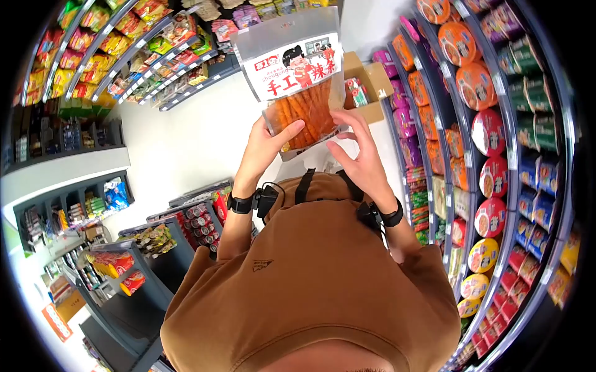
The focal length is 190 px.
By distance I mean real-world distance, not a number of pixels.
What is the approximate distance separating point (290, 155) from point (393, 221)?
23.2 cm

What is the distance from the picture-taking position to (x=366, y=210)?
14.15 inches

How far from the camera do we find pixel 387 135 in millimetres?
1422

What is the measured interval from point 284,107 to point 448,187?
1009 millimetres

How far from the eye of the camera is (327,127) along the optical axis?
0.341m

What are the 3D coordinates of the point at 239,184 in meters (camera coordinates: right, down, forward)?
(-0.097, -0.001, 0.329)

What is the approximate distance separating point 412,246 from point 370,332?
0.895 ft

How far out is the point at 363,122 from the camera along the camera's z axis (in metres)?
0.293

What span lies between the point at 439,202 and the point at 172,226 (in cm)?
152.8

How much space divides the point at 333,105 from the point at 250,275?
309 mm

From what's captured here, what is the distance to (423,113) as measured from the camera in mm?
872

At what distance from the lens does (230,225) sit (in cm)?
37.4

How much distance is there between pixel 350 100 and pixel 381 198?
109.2 cm

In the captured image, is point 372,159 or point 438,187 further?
point 438,187

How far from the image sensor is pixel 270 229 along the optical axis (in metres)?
0.364

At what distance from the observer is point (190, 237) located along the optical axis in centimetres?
122.3

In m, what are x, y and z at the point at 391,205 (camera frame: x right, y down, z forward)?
(0.179, 0.036, 0.321)

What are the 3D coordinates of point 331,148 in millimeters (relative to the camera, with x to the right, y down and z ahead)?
(61, -60, 305)

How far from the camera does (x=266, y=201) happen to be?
1.208 ft
